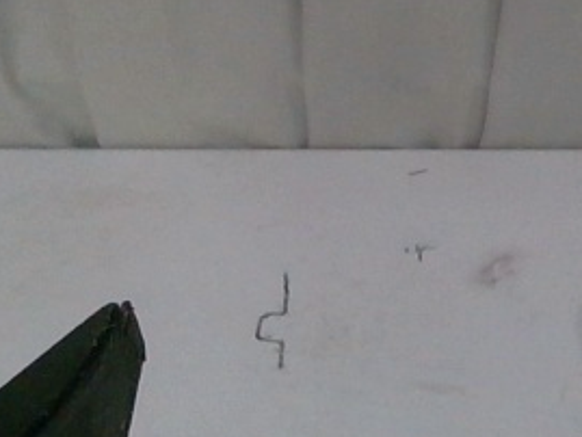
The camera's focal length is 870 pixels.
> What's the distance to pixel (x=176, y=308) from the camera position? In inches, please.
18.9
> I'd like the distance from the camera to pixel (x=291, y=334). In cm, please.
46.0
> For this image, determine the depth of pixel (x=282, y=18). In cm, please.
51.0
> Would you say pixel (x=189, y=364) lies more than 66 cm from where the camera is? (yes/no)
no
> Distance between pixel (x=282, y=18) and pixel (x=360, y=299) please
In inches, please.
6.8
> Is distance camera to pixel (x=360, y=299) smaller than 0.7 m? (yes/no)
yes
